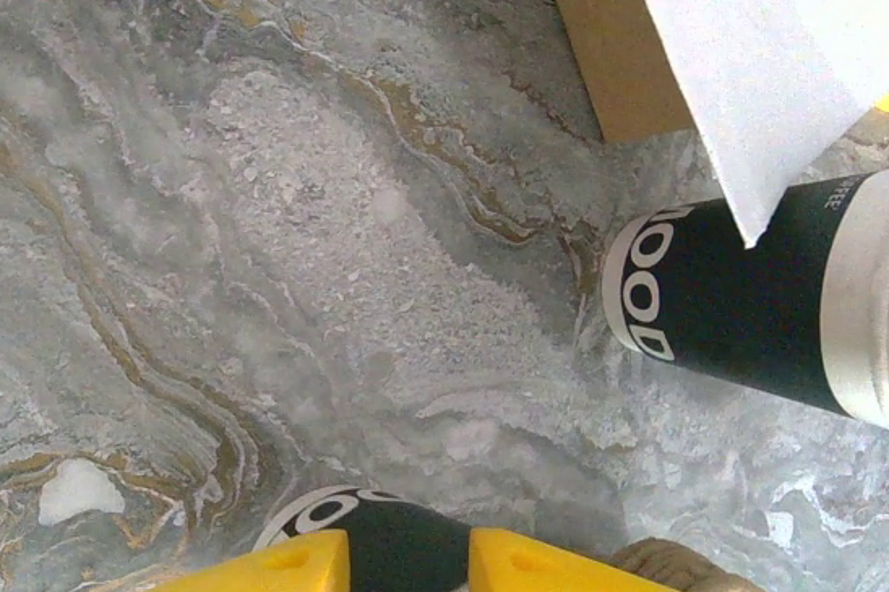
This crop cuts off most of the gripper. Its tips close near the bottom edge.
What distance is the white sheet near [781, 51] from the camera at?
20.0 centimetres
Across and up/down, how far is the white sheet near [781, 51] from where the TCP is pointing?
11.8 centimetres right / 6.5 centimetres up
